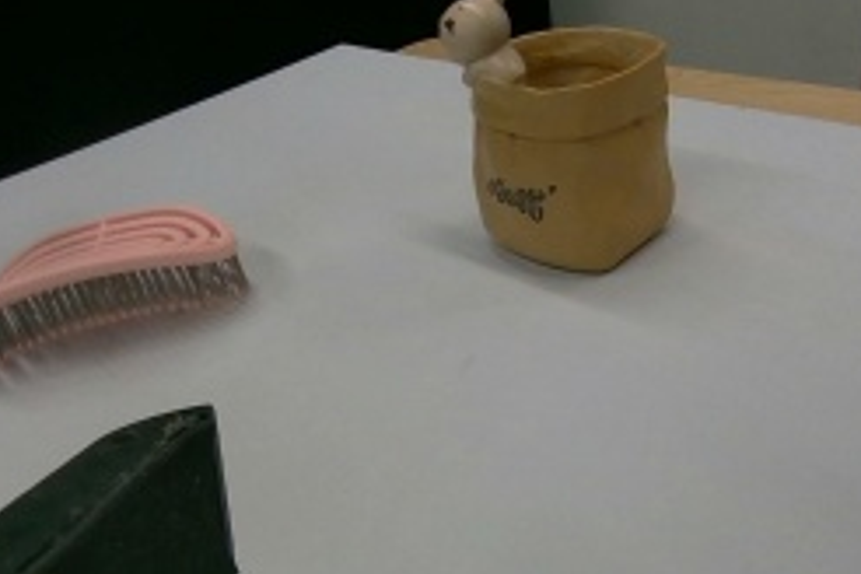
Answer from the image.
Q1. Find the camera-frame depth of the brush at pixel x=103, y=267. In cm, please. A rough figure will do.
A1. 32 centimetres

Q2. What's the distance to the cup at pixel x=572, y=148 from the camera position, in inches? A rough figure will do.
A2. 11 inches

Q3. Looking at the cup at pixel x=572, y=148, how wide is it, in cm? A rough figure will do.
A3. 8 centimetres

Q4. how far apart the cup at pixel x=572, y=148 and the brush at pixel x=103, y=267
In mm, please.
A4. 205 millimetres

